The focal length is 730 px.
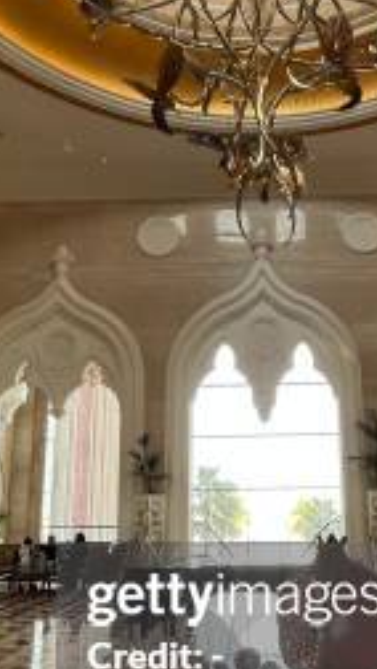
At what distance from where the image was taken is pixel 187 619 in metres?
4.93

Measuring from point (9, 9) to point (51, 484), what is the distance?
11337 millimetres

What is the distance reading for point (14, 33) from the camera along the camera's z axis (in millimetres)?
9543

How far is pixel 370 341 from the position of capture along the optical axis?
1169cm

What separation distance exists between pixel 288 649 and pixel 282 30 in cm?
833

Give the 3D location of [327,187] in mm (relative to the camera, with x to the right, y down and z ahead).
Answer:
(2419, -2511, 12316)

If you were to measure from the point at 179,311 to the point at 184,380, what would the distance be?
1165 mm

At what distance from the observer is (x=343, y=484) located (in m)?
11.3

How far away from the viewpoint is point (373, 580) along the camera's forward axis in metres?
4.23

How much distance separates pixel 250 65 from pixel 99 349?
7679mm

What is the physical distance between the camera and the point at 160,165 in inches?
465

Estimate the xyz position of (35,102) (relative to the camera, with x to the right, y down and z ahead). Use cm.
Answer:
(-203, -315, 1027)

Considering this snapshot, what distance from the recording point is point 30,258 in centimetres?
1283

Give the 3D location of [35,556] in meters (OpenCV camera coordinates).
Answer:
(-2.16, 3.21, 10.71)

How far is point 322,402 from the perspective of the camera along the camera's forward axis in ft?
41.1

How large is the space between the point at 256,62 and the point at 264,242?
713cm

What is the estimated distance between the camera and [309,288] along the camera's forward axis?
474 inches
